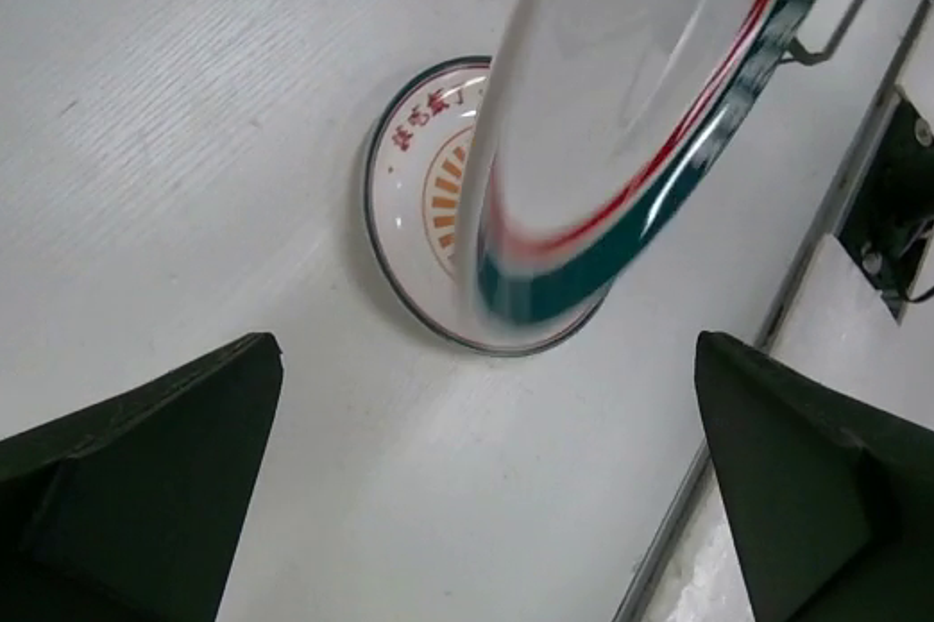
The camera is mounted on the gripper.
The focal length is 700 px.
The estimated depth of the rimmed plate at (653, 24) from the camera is 0.204m.
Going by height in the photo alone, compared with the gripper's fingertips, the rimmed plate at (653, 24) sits higher.
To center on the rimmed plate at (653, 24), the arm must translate right.
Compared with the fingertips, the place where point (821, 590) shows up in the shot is lower.
